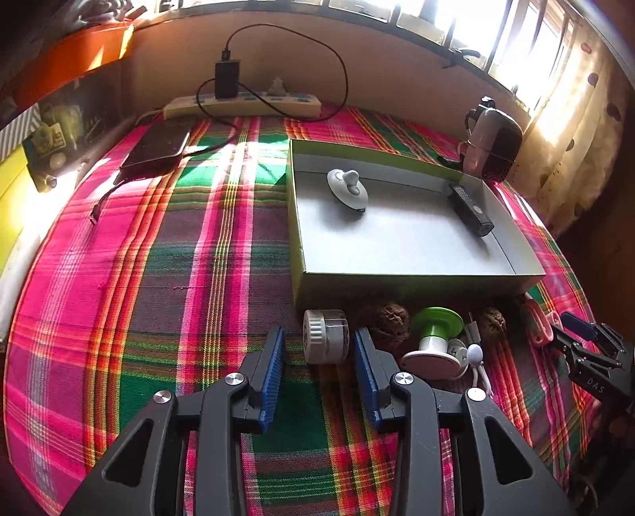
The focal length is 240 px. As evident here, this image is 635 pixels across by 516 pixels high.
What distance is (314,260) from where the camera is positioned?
0.16 meters

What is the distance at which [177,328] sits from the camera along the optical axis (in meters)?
0.12

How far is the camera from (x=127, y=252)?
0.14 meters

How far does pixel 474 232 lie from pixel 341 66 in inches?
15.94

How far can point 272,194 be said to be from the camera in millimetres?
197

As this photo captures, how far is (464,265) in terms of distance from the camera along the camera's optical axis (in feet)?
0.63

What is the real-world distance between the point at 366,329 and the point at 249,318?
0.210 feet

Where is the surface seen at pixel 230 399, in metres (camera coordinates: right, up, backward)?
(-0.028, -0.042, -0.068)

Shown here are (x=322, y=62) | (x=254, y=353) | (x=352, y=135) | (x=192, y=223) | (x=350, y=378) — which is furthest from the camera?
(x=322, y=62)

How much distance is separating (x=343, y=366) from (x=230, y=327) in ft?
0.21

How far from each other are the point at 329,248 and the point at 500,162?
0.35m

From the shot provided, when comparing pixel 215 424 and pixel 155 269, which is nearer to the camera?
pixel 215 424

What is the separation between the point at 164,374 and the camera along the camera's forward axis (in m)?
0.10

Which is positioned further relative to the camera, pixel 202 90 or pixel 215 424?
pixel 202 90

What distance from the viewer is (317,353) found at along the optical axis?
4.21 inches

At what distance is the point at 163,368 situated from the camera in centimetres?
10.4

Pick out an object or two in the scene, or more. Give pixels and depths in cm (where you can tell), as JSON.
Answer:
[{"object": "remote", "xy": [470, 208], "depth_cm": 21.2}, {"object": "shallow open box", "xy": [413, 274]}, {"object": "suction knob", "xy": [348, 189], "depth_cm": 18.4}, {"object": "clear jar", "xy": [326, 335]}, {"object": "green-topped suction cup", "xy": [435, 337], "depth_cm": 11.6}]

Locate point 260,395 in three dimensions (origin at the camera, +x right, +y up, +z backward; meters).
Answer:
(-0.019, -0.041, -0.071)
